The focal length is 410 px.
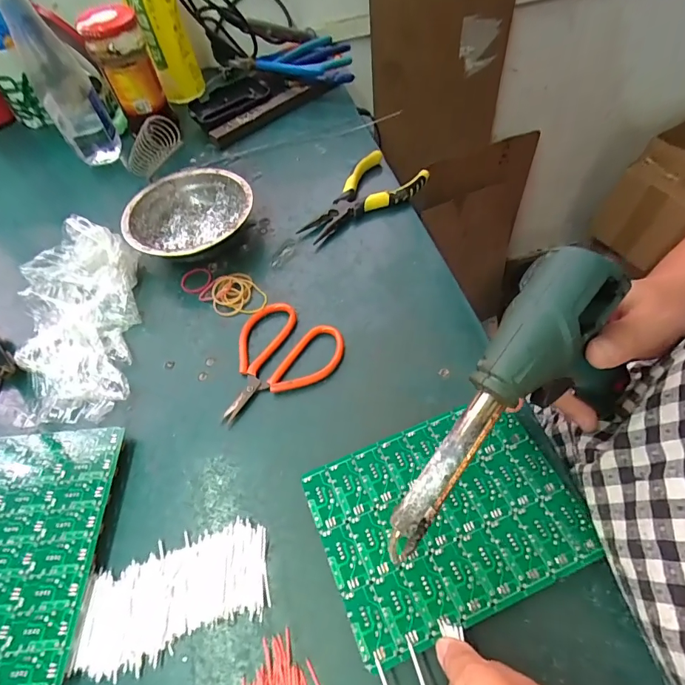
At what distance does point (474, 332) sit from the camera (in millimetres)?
344

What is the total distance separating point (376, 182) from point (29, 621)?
1.556 feet

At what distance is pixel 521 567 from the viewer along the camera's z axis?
239 mm

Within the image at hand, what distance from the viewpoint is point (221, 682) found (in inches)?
9.03

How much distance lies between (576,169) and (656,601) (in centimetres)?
95.1

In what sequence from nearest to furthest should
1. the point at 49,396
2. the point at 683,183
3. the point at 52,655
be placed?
1. the point at 52,655
2. the point at 49,396
3. the point at 683,183

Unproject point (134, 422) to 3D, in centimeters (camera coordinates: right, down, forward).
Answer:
(-16.4, 6.3, 32.4)

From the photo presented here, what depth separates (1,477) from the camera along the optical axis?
0.293 m

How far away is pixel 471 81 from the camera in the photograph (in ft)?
2.107

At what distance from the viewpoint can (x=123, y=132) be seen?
0.536 meters

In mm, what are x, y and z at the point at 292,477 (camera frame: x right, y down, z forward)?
(-35, 95, 289)

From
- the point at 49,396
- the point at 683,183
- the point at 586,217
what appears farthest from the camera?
the point at 586,217

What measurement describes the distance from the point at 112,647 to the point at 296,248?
33.5 cm

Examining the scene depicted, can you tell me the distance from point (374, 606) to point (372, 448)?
0.301 feet

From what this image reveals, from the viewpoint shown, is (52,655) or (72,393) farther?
(72,393)

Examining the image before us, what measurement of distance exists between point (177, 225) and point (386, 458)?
318 mm

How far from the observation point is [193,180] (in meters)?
0.440

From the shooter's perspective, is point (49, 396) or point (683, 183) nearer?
point (49, 396)

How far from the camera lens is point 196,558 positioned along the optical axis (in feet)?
0.867

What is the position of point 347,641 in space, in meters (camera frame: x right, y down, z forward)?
(0.003, 0.173, 0.239)

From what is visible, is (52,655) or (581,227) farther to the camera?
(581,227)

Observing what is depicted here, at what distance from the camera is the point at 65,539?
0.877 feet

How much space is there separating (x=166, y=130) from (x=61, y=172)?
0.226 metres
